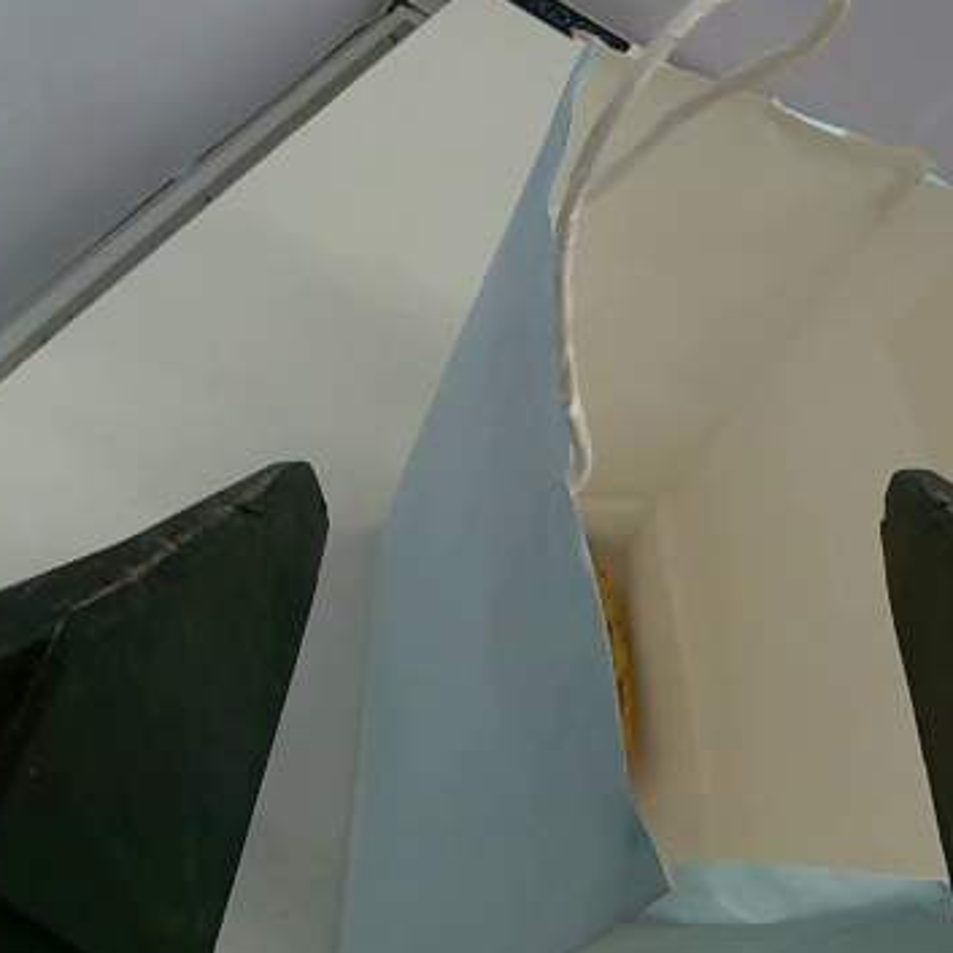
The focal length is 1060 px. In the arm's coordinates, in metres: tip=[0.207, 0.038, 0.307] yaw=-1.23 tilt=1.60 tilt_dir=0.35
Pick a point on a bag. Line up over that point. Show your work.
Bag: pixel (784, 319)
Going straight down, the gripper lands at: (270, 943)
Error right in the picture: about 0.108 m
Error up in the picture: about 0.170 m
Picture right, in the arm's axes = (cos(yaw), sin(yaw)) = (cos(-1.23), sin(-1.23)) = (0.334, -0.942)
Picture up, in the arm's axes = (-sin(yaw), cos(yaw)) = (0.942, 0.334)
Move = error right * picture right + error up * picture up = 0.108 * (0.334, -0.942) + 0.170 * (0.942, 0.334) = (0.196, -0.045) m
Target = tip + move = (0.207, 0.038) + (0.196, -0.045) = (0.403, -0.007) m
Distance to move = sqrt(0.196^2 + (-0.045)^2) = 0.201 m
Lined up already (within 0.02 m)? 0.201 >= 0.02, so no
